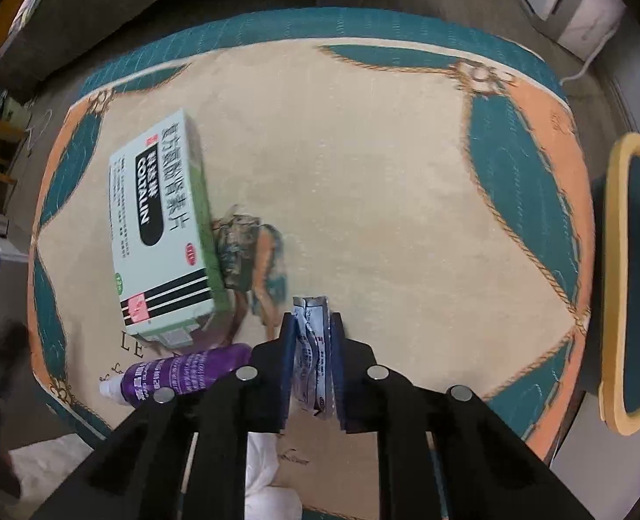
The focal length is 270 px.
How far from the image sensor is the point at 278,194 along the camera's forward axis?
13.7 cm

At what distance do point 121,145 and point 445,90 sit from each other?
0.236 m

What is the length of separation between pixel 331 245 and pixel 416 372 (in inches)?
3.01

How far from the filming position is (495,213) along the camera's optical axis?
0.117 meters

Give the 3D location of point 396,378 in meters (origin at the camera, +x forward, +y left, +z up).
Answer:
(0.076, -0.024, -0.037)

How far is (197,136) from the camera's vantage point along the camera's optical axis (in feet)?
0.478

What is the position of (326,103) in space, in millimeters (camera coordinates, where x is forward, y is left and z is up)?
(135, -4, 89)

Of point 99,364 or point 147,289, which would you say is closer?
point 147,289

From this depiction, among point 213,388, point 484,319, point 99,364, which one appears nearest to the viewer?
point 213,388

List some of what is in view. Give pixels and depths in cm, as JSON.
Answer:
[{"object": "white cap", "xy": [112, 390], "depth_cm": 11.5}, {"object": "rug", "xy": [381, 199], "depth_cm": 12.9}, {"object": "pale green cardboard medicine box", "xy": [163, 221], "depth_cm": 12.3}]

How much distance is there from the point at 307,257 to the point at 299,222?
0.72 inches

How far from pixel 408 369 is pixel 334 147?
0.390 ft

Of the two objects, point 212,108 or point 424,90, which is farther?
point 212,108

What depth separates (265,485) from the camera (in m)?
0.116

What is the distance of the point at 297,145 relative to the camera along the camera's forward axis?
137 millimetres

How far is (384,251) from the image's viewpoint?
0.417 feet

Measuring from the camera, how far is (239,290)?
0.136m

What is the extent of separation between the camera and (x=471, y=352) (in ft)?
0.369
